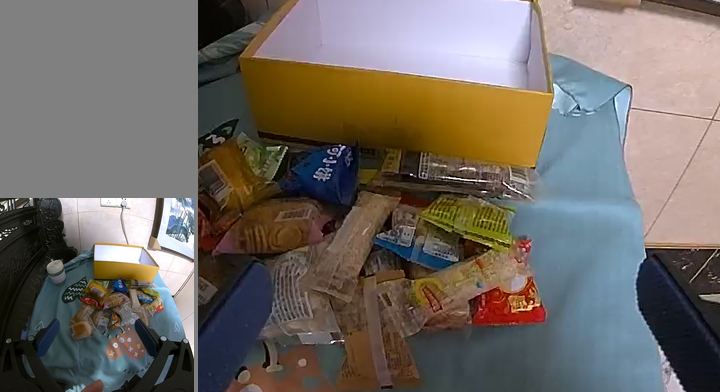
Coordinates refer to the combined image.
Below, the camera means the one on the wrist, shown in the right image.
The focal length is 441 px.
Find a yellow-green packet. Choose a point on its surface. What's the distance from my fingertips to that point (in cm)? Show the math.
Where the fingertips would meet: at (460, 256), depth ≈ 12.9 cm
Yellow-green packet: at (473, 221), depth ≈ 36.8 cm
Ahead = object depth - fingertip depth = 36.8 - 12.9 = 23.9 cm
Right of the fingertips ≈ 1.3 cm
Down from the fingertips ≈ 3.7 cm
Total distance = √(ahead² + right² + down²) = √(23.9² + 1.3² + 3.7²) = 24.2 cm
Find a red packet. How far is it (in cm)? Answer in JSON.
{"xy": [509, 303], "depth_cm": 34.6}
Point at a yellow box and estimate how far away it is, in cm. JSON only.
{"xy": [391, 109], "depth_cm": 43.1}
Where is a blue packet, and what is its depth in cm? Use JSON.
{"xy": [326, 170], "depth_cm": 40.7}
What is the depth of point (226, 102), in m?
0.53
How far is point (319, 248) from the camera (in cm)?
33.8
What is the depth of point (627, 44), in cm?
64.0
